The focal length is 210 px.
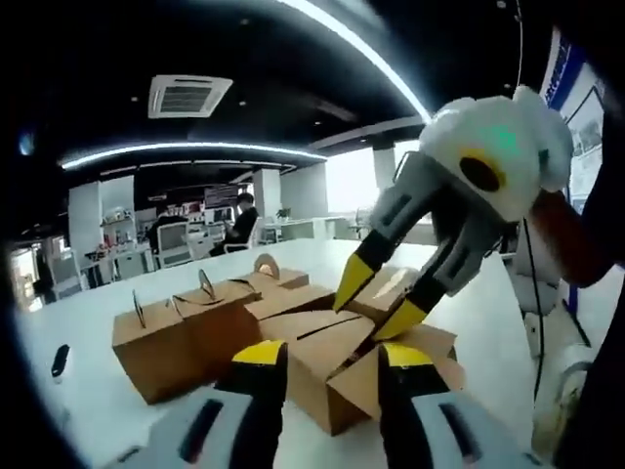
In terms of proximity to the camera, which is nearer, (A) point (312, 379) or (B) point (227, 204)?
(A) point (312, 379)

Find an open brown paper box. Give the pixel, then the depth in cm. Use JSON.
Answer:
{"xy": [327, 385], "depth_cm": 10.2}

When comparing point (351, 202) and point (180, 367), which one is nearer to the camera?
point (180, 367)

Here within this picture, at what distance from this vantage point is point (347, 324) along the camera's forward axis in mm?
170

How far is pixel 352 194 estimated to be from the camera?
5.038m

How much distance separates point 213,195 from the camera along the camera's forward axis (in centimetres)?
274.4

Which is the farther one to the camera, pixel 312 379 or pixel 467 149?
pixel 312 379

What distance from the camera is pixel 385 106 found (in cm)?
280.2

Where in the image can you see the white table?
(89, 410)

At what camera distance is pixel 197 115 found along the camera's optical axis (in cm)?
180.9

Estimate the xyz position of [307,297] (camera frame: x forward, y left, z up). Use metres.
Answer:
(0.222, 0.023, -0.049)

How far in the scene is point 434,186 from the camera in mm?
117

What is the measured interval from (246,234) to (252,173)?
4220 millimetres

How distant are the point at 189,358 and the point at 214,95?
2.576 metres

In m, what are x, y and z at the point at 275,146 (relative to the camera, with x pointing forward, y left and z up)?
(4.022, 1.154, 2.341)

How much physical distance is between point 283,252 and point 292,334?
801 mm

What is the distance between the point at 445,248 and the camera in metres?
0.126

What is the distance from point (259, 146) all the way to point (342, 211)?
262.9 centimetres

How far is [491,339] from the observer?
0.666 ft
